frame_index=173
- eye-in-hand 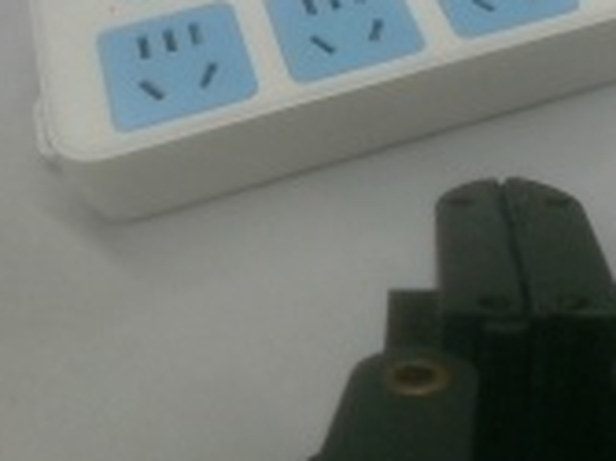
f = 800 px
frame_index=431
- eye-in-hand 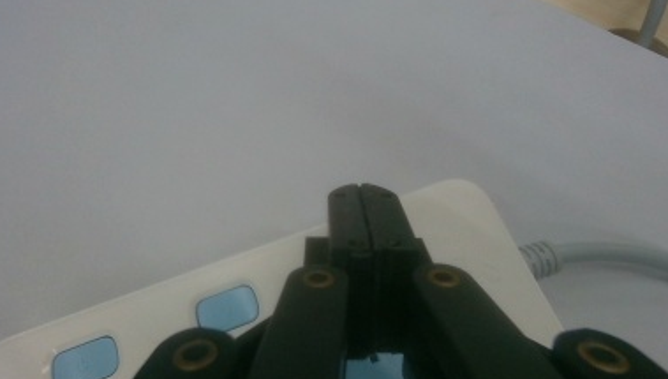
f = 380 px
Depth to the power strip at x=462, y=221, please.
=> Seen from the camera, the power strip at x=462, y=221 lies at a depth of 129mm.
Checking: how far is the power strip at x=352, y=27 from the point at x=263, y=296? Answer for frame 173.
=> The estimated distance from the point at x=263, y=296 to the power strip at x=352, y=27 is 70mm.
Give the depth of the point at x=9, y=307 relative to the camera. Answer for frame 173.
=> The point at x=9, y=307 sits 207mm from the camera.
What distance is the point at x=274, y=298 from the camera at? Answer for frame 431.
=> The point at x=274, y=298 lies at roughly 117mm from the camera.
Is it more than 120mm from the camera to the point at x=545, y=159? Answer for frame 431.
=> yes
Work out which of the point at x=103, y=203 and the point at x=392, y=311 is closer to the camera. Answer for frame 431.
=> Between the point at x=103, y=203 and the point at x=392, y=311, the one that comes first in depth is the point at x=392, y=311.
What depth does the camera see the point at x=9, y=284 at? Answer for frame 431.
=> The scene depth at the point at x=9, y=284 is 144mm.
